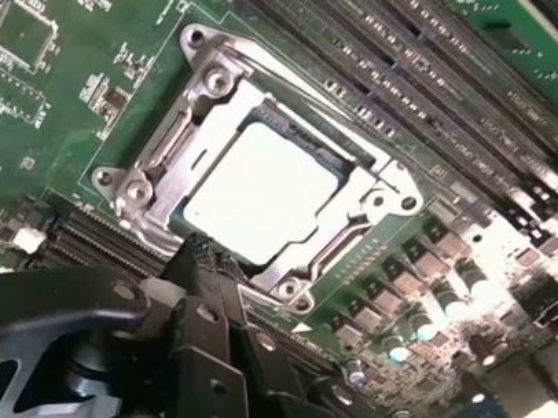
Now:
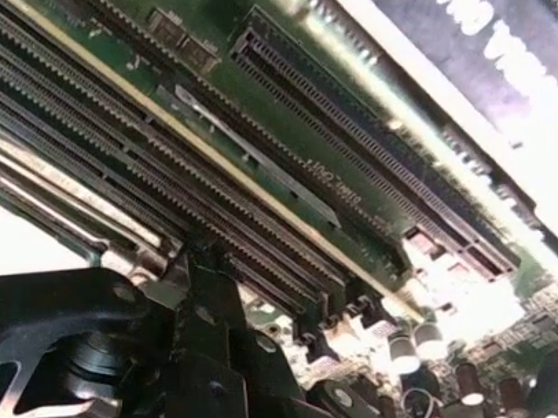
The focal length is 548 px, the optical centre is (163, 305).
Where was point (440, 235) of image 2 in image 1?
out of view
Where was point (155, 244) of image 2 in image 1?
[398, 159]
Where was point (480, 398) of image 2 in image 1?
out of view
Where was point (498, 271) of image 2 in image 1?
out of view
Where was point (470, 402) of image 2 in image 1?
out of view
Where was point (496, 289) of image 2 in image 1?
out of view
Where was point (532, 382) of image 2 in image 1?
out of view
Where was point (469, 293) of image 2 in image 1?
out of view
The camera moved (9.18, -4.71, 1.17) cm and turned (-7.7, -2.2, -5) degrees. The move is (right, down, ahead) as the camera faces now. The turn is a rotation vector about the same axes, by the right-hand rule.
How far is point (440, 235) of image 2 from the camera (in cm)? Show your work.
Same point in image 1: out of view, so can't triangulate
Depth by eye ≈ 13.3 cm
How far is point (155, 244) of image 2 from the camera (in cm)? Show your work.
Same point in image 1: (398, 159)
Lens distortion: small
With the camera's turn undone = (398, 159) rotated by (7.7, 2.2, 5) degrees = (451, 97)
Disparity in x = 451 - 155 = 296 px
Pixels from centre = 451 - 163 = 288 px
Depth = (focal length × move right - pixels from centre × move ahead) / disparity = (548 × 9.18 - 288 × 1.17) / 296 = (5030.64 - 336.96) / 296 = 4693.68 / 296 = 15.9 cm
